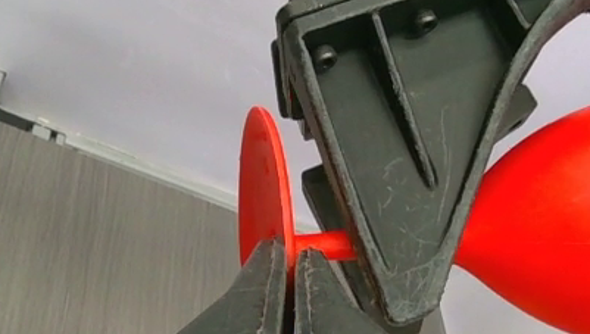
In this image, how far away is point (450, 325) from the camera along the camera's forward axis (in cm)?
102.1

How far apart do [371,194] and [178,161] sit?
0.768 meters

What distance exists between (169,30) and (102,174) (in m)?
0.194

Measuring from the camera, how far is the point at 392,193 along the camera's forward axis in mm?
167

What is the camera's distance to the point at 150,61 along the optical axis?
785mm

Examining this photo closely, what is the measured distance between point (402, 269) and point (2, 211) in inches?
24.01

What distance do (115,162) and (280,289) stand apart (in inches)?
29.53

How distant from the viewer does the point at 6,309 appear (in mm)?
607

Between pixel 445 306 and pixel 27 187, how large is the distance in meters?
0.676

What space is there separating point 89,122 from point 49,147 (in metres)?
0.100

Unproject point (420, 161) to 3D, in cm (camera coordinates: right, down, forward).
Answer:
(3.3, -0.1, 16.8)

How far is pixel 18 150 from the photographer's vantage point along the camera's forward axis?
0.729 metres

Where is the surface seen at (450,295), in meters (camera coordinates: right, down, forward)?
(0.259, 0.213, 1.049)

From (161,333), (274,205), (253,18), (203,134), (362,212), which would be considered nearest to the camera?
(274,205)

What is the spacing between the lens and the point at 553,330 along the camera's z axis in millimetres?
875

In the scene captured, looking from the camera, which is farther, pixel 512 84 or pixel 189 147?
pixel 189 147

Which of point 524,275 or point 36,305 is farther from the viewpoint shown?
point 36,305

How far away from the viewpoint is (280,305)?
10.6 centimetres

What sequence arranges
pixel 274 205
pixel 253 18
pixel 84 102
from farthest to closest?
pixel 84 102 → pixel 253 18 → pixel 274 205

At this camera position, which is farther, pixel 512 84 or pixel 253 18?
pixel 253 18

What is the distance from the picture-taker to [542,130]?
0.185 meters

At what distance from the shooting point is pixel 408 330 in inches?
6.74

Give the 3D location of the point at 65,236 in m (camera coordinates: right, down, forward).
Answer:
(-0.251, 0.076, 0.696)
